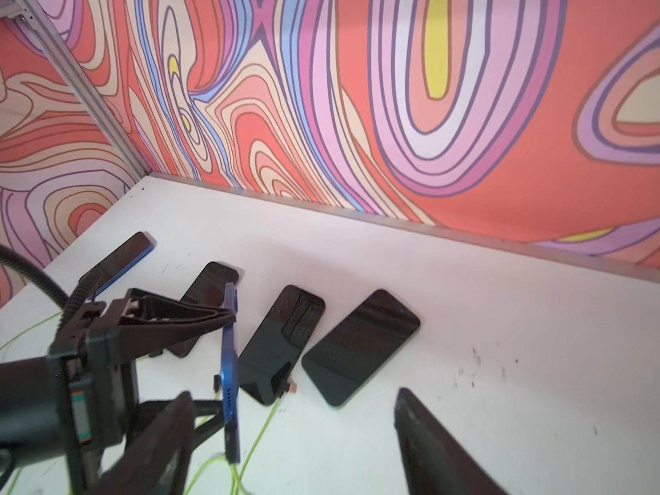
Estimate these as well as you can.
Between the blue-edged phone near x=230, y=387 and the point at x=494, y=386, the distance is 289 mm.
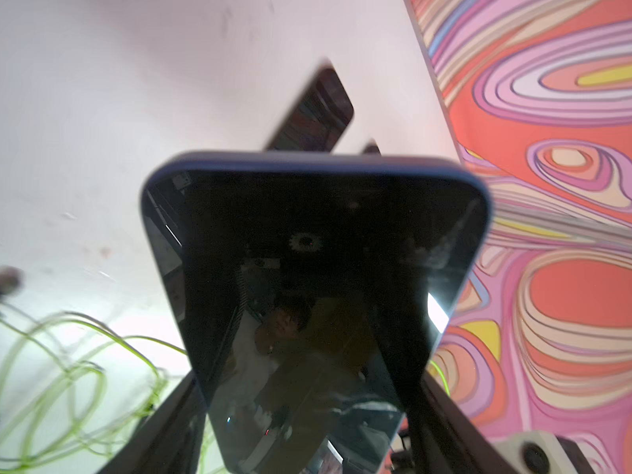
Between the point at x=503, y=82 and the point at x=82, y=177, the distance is 587 mm.
